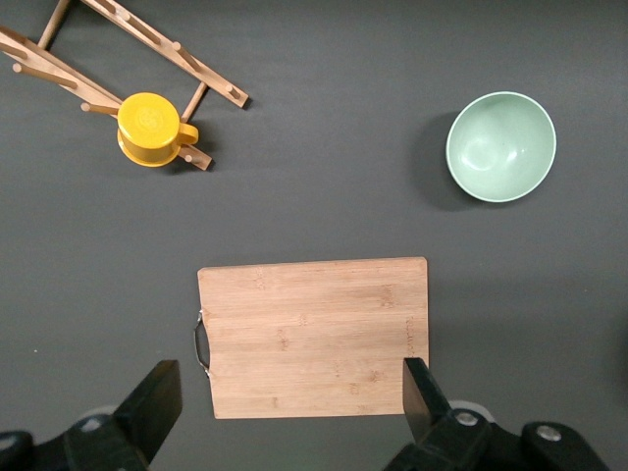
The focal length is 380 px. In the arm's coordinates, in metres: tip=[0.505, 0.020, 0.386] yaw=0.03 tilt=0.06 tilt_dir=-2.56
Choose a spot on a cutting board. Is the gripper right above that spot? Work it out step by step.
Cutting board: pixel (312, 339)
Spot straight below the gripper: (325, 249)
Offset right in the picture ≈ -0.020 m
Offset up in the picture ≈ -0.131 m
Picture right, in the arm's axes = (cos(yaw), sin(yaw)) = (cos(0.03), sin(0.03)) = (1.000, 0.030)
Picture up, in the arm's axes = (-sin(yaw), cos(yaw)) = (-0.030, 1.000)
Move = offset right × picture right + offset up × picture up = -0.020 × (1.000, 0.030) + (-0.131) × (-0.030, 1.000) = (-0.016, -0.132) m
Goal = tip + move = (0.505, 0.020) + (-0.016, -0.132) = (0.489, -0.112) m
Distance to move = √((-0.016)² + (-0.132)²) = 0.133 m
Lined up (within 0.02 m)? 0.133 ≥ 0.02, so no
